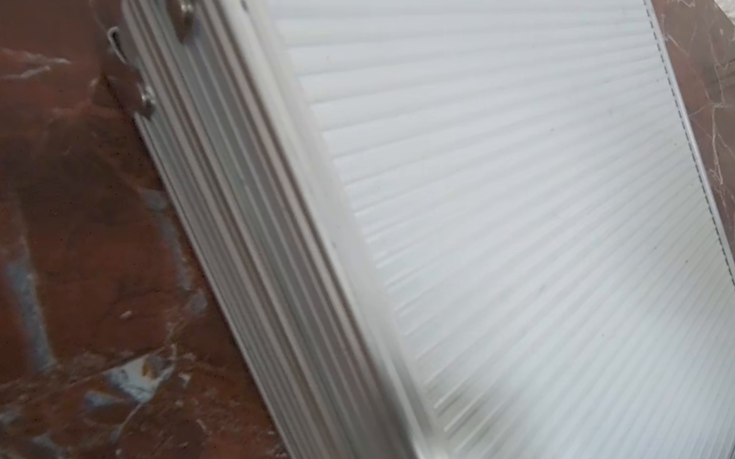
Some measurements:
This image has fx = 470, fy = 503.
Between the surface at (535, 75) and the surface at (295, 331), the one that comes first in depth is the surface at (295, 331).
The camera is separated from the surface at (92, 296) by 0.125 m.
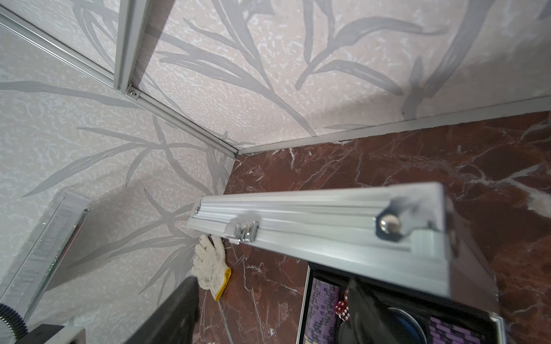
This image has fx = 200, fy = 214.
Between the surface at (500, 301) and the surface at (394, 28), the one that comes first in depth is the surface at (500, 301).
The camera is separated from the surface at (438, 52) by 0.246 m.
